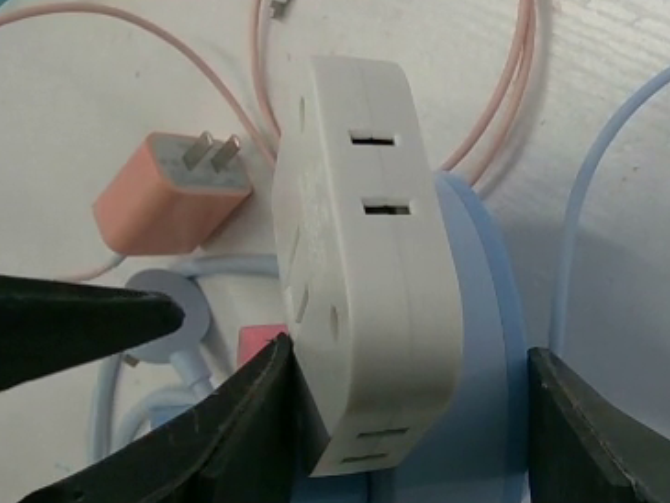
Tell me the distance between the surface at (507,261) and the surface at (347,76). roughly 51 mm
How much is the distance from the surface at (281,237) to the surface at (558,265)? Roughly 92 mm.
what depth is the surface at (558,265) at The camera is 199 mm from the surface at (558,265).
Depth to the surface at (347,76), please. About 118 mm.
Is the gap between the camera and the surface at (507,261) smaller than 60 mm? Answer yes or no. no
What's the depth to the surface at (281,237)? The camera is 144 mm from the surface at (281,237).
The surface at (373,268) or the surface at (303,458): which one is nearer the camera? The surface at (373,268) is the nearer one.
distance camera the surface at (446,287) That's 99 mm.
